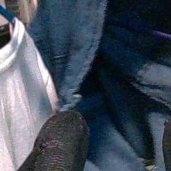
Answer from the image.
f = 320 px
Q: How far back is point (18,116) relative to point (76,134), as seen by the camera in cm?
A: 24.1 centimetres
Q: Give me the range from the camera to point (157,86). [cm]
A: 31.1 centimetres
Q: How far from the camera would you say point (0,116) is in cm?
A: 29.8 centimetres
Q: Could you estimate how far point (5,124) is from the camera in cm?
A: 30.6 centimetres
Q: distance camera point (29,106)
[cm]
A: 34.2 centimetres
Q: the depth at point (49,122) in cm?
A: 8.8 centimetres
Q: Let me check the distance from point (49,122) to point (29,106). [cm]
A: 25.9 centimetres
